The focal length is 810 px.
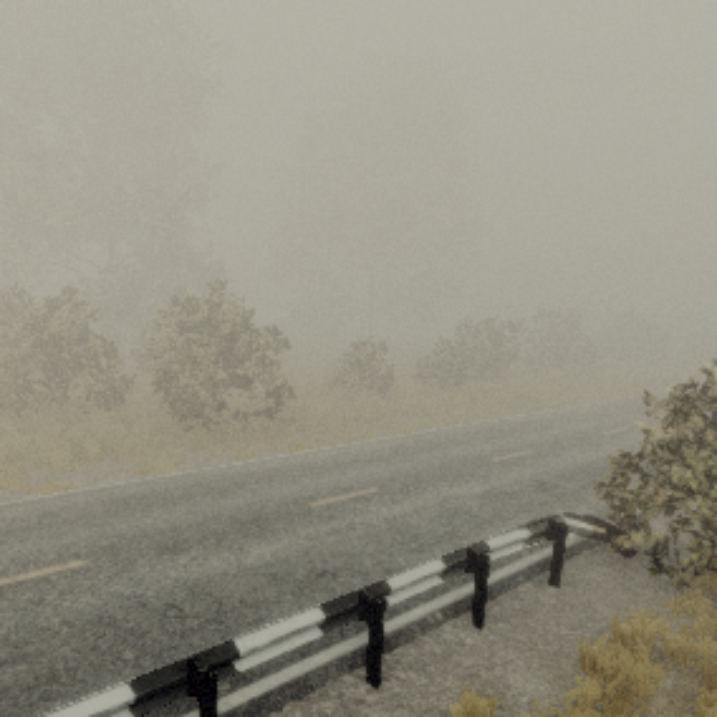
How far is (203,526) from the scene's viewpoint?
442 inches

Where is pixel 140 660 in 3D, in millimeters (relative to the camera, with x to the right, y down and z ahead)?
(-2012, 2778, 7037)

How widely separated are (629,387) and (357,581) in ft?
101

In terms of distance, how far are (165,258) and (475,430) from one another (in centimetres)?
2248

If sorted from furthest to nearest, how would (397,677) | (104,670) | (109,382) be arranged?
(109,382) > (397,677) > (104,670)

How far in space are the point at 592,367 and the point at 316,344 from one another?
670 inches

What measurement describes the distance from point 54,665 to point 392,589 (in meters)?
3.19

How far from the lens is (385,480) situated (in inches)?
581

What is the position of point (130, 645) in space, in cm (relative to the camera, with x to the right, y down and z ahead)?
(-218, 274, 732)

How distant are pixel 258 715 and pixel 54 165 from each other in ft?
112

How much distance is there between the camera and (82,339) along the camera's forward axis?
71.2ft

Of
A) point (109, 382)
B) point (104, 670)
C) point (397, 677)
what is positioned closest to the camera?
point (104, 670)

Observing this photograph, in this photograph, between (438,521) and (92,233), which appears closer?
(438,521)

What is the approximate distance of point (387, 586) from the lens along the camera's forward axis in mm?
7605

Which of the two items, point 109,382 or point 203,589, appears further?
point 109,382

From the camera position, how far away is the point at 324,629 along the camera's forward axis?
22.7ft

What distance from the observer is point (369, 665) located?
23.5ft

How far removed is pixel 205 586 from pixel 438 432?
510 inches

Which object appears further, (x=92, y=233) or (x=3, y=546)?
(x=92, y=233)

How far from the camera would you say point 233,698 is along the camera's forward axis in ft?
21.4
